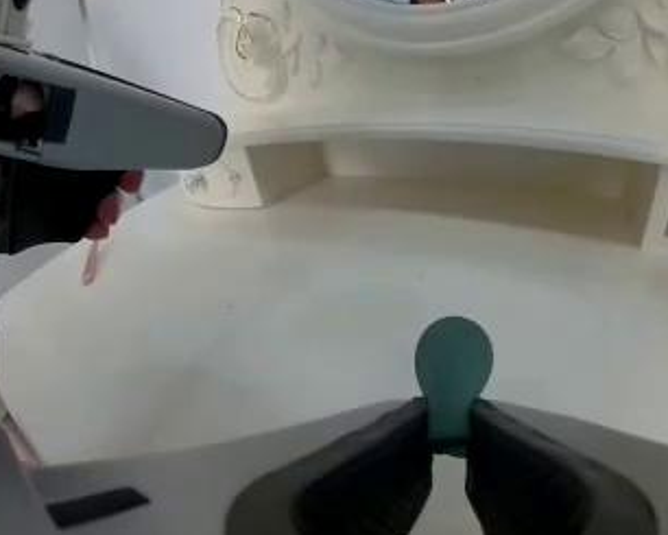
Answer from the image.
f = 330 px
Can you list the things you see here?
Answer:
I can see a white vanity table with carved decoration, part of a mirror, a rounded green object in my gripper, and another gripper held by a hand on the left.
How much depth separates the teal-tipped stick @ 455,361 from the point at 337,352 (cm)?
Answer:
8.7 cm
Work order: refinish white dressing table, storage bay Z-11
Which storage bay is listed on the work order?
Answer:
Bay Z-11
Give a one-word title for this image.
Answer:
Vanity
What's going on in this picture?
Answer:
Black gripper fingers hold a rounded dark green object over a pale tabletop, while a hand with another grey and black device reaches in from the left.
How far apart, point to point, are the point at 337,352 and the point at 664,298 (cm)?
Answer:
20.9 cm
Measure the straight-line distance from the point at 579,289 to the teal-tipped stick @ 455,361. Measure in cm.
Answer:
13.0 cm
